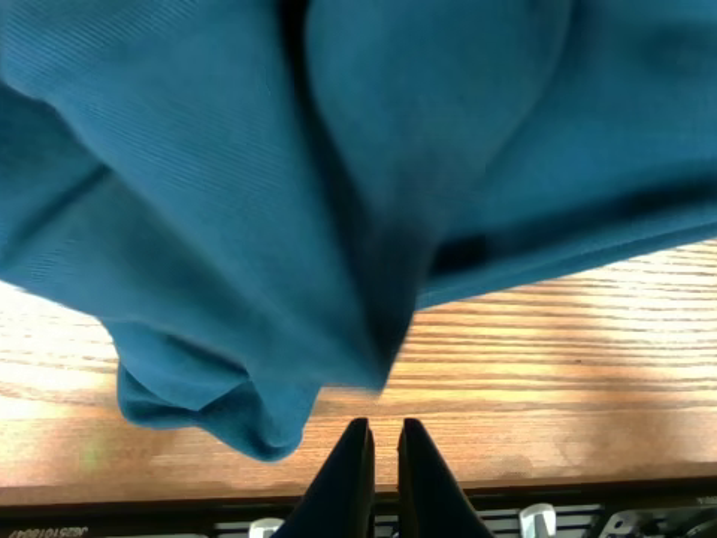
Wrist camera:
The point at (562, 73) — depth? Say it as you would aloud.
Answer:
Eight inches
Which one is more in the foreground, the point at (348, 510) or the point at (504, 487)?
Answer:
The point at (348, 510)
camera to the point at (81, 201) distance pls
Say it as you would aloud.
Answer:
Eight inches
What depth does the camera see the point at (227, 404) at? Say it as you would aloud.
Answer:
Eleven inches
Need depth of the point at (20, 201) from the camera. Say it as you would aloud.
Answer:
Eight inches
